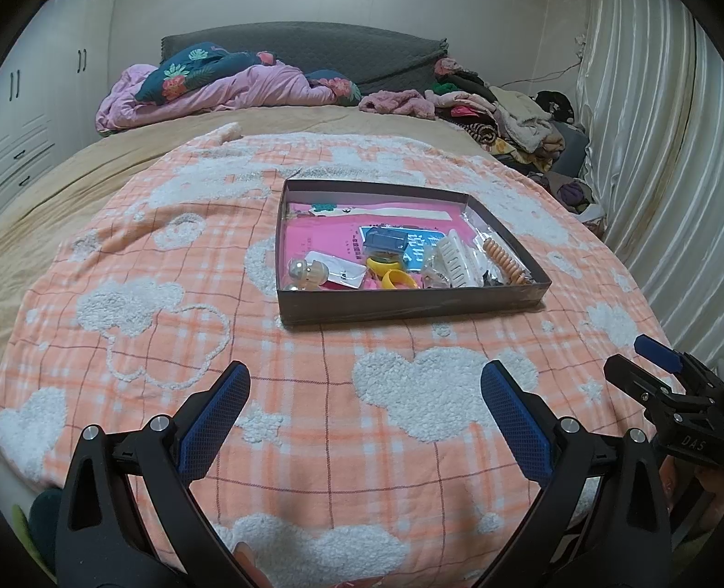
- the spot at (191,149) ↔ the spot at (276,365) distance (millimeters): 630
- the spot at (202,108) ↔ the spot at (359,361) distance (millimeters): 1513
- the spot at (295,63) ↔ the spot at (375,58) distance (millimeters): 564
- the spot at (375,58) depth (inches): 58
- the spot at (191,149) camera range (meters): 0.54
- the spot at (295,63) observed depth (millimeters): 1429
